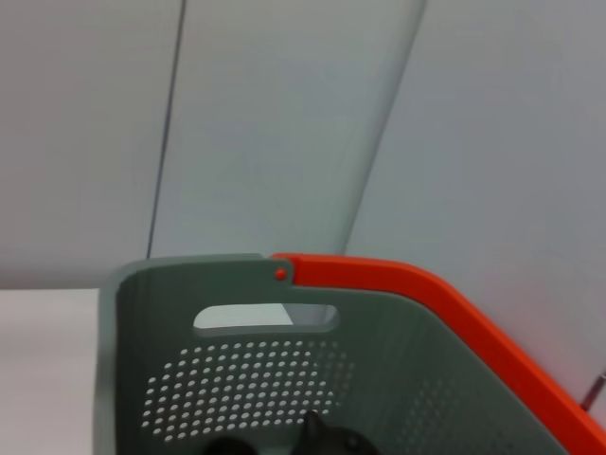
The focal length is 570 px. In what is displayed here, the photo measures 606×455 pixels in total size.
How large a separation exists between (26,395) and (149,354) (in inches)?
6.57

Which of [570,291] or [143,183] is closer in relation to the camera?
[570,291]

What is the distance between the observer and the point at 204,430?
0.453 meters

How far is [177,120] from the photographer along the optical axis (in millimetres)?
586

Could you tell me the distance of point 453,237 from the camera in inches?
19.95

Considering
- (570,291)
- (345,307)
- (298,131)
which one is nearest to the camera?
(570,291)

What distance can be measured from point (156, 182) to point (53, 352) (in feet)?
0.642

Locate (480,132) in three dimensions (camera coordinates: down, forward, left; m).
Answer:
(-0.084, 0.491, -0.146)

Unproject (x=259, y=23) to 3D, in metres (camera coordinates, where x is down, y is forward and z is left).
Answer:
(-0.202, 0.560, 0.047)

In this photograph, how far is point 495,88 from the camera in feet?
1.562

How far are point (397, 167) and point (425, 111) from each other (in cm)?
7.0

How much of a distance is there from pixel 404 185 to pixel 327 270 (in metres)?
0.216

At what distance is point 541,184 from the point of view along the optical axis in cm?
41.4

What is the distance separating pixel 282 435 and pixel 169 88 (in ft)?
1.124

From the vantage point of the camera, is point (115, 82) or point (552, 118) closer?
point (552, 118)

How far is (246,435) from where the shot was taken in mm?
472

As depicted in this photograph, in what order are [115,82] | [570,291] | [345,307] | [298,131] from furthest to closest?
1. [298,131]
2. [115,82]
3. [345,307]
4. [570,291]

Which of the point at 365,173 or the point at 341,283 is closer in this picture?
the point at 341,283

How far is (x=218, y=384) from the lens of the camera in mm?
436

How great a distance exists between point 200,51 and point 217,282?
0.272 meters

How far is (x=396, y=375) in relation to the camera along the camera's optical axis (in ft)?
1.538

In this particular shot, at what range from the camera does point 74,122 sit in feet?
1.822

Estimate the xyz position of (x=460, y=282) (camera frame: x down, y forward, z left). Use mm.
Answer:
(44, 485, -128)
